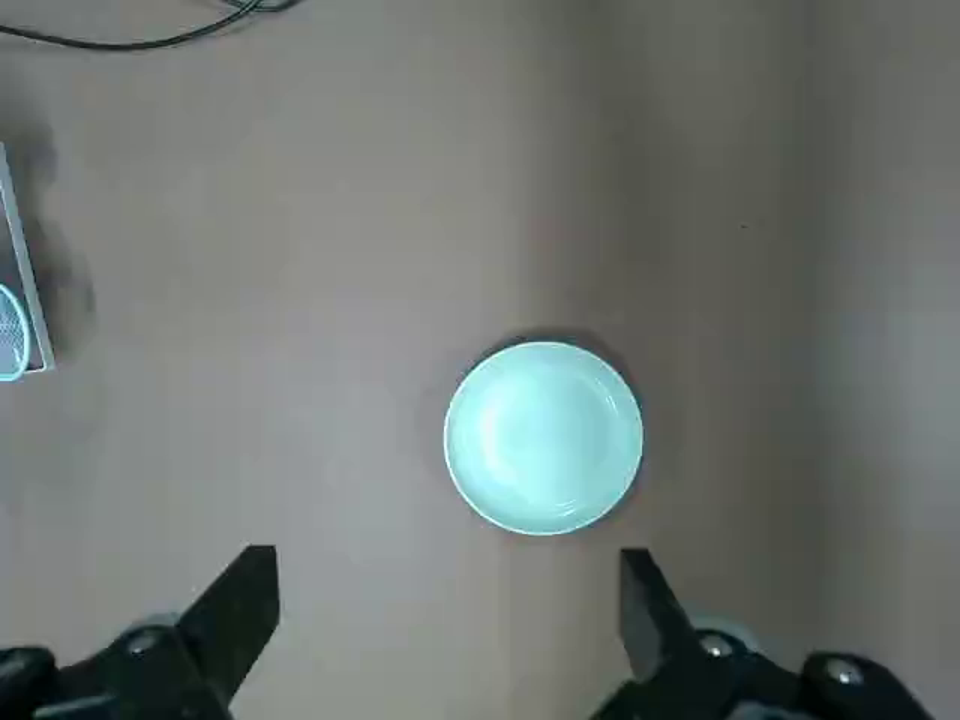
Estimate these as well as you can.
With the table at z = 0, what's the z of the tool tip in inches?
17.5
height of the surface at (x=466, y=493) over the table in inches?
0.7
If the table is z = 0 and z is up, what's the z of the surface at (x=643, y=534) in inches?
0.0
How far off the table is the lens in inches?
23.3
